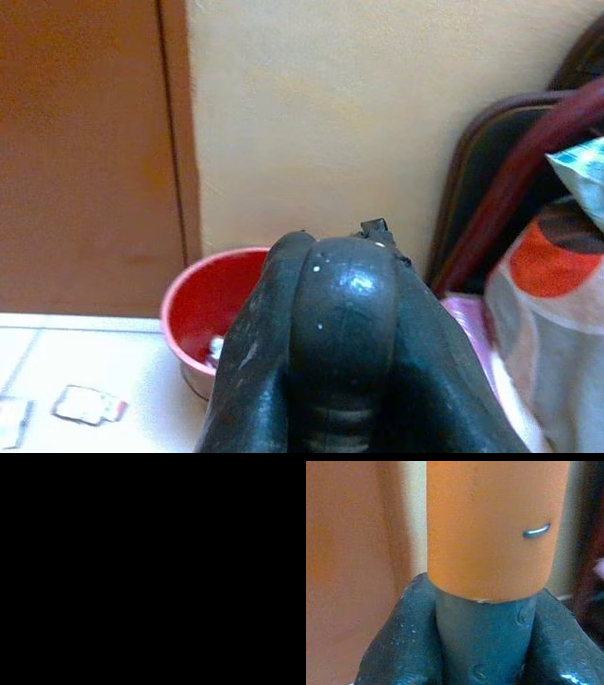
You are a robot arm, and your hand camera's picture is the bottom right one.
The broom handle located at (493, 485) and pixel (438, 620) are three centimetres apart.
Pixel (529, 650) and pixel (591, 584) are ninety-three centimetres apart.
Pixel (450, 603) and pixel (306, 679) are one hundred one centimetres apart.
